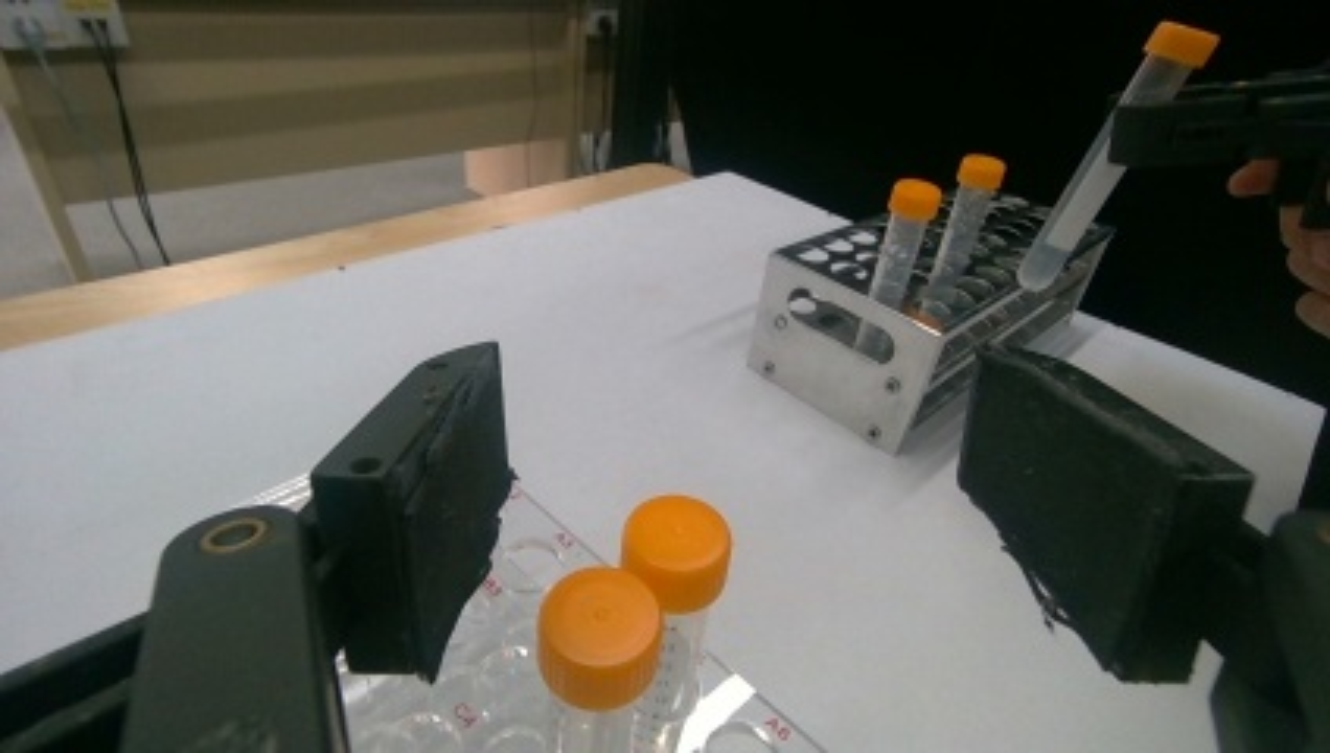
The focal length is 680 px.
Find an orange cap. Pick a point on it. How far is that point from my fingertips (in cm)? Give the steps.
Where the fingertips would meet: pixel (724, 388), depth ≈ 11.2 cm
Orange cap: pixel (675, 528), depth ≈ 12.9 cm
Ahead = object depth - fingertip depth = 12.9 - 11.2 = 1.7 cm
Right of the fingertips ≈ -0.8 cm
Down from the fingertips ≈ 2.7 cm
Total distance = sqrt(ahead^2 + right^2 + down^2) = sqrt(1.7^2 + (-0.8)^2 + 2.7^2) = 3.3 cm
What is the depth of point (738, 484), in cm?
31.7
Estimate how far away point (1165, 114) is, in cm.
25.4
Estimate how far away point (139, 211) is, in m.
1.334
